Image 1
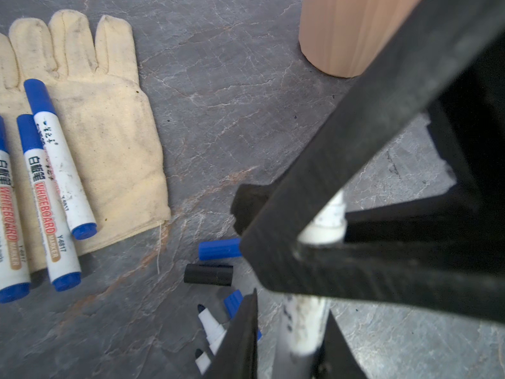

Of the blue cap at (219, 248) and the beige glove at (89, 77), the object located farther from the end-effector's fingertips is the beige glove.
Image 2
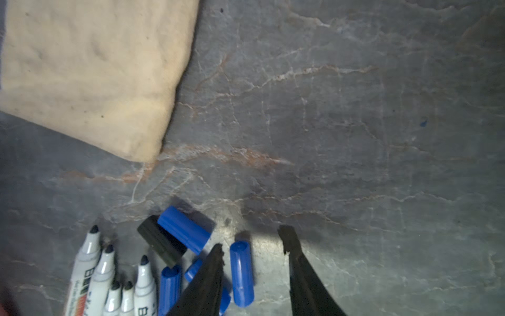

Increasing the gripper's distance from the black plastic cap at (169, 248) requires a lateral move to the right.
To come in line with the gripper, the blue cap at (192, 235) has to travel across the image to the right.
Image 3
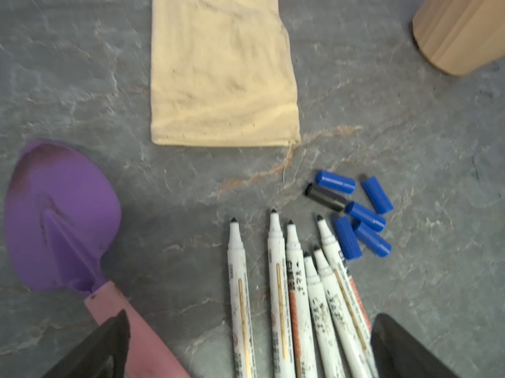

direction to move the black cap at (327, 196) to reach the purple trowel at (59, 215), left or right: left
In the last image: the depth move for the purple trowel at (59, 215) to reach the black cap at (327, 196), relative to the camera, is farther
